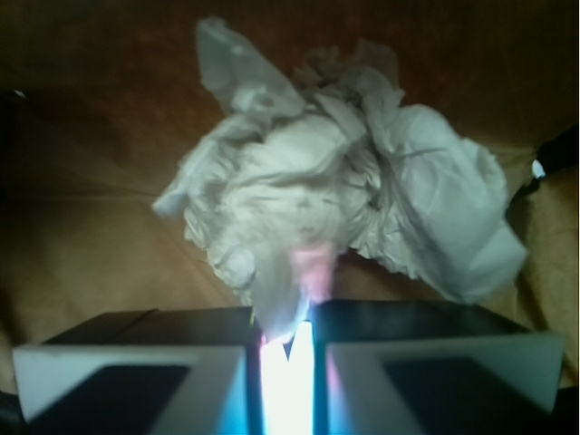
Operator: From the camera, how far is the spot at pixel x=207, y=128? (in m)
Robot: 0.086
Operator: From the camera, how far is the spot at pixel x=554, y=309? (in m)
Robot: 0.071
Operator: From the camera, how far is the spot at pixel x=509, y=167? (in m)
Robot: 0.071
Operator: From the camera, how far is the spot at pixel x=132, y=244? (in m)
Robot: 0.080
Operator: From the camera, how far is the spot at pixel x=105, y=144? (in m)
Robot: 0.081
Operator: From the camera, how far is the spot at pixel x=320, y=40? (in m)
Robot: 0.064
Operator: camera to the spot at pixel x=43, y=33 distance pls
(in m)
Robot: 0.050
